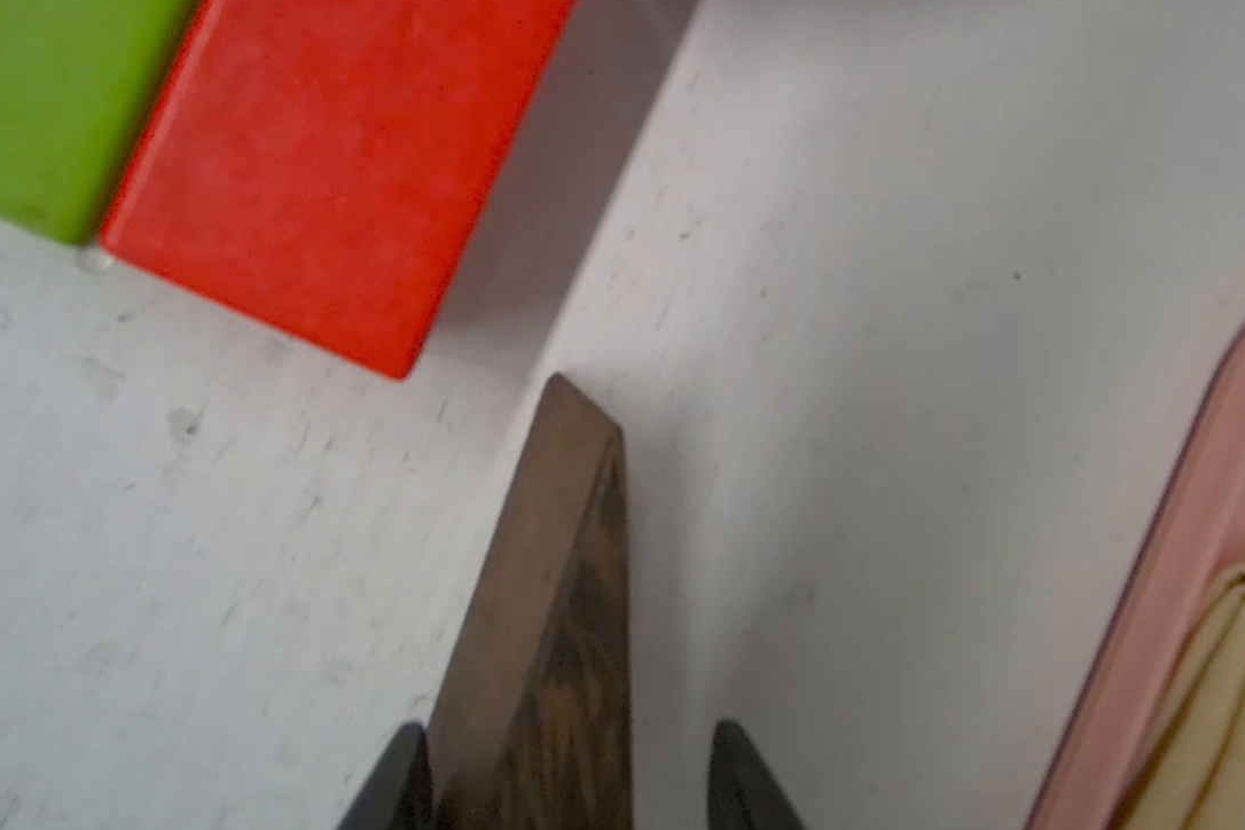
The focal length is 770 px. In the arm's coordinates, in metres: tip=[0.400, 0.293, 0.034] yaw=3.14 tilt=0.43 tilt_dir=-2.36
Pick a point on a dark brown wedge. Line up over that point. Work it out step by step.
Dark brown wedge: at (537, 693)
Where the gripper would land: (576, 764)
Gap right in the image ≈ -0.008 m
Gap up in the image ≈ 0.015 m
Image right, in the arm's axes = (cos(yaw), sin(yaw)) = (cos(3.14), sin(3.14)) = (-1.000, 0.002)
Image up, in the arm's axes = (-sin(yaw), cos(yaw)) = (-0.002, -1.000)
Move = gap right × image right + gap up × image up = -0.008 × (-1.000, 0.002) + 0.015 × (-0.002, -1.000) = (0.008, -0.015) m
Target = tip + move = (0.400, 0.293) + (0.008, -0.015) = (0.408, 0.278) m
Distance to move = √(0.008² + (-0.015)²) = 0.017 m
Lined up before the move (within 0.02 m)? 0.017 < 0.02, so yes
